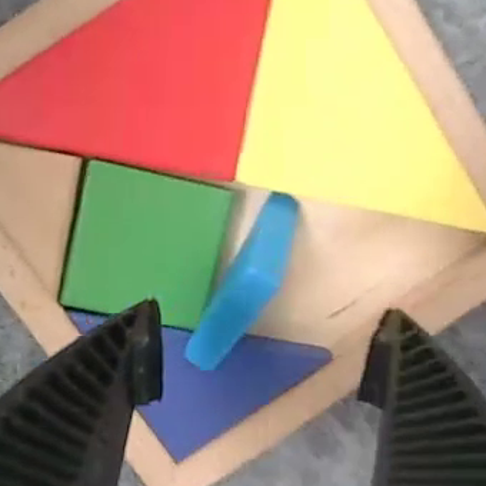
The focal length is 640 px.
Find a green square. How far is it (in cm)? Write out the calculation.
Location: (150, 229)
Edge pixels: (73, 231), (217, 261)
Size in pixels = sqrt((217 - 73)^2 + (261 - 231)^2) = 147 px
Actual size: about 3.5 cm
Depth = focal length * actual size / size in pixels = 640 * 3.5 / 147 = 15.2 cm
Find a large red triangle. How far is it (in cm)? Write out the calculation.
Location: (147, 86)
Edge pixels: (112, 4), (231, 178)
Size in pixels = sqrt((231 - 112)^2 + (178 - 4)^2) = 211 px
Actual size: about 4.8 cm
Depth = focal length * actual size / size in pixels = 640 * 4.8 / 211 = 14.6 cm
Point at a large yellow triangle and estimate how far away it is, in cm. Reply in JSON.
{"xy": [340, 129], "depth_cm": 15.6}
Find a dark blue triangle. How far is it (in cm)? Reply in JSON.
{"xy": [205, 403], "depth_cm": 16.2}
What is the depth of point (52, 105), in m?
0.148
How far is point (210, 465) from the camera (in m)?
0.165
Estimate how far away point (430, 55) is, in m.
0.156
